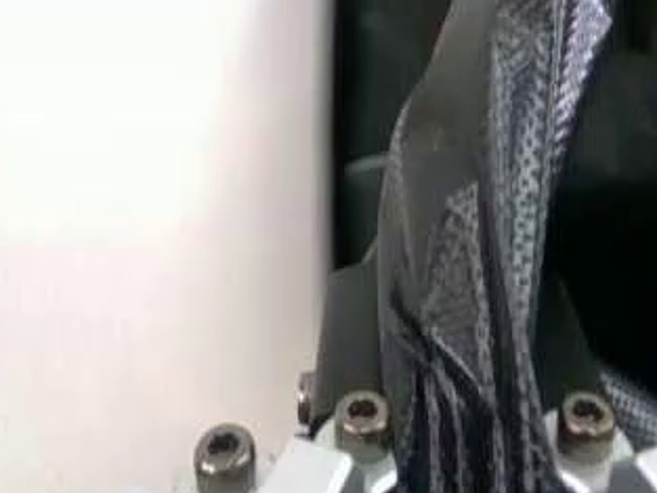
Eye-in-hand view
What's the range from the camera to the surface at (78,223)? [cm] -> 39.4
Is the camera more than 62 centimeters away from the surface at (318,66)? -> nope
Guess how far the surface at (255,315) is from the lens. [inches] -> 17.7
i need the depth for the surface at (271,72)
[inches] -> 16.3
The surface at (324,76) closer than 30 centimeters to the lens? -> nope
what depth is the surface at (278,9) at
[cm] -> 40.7
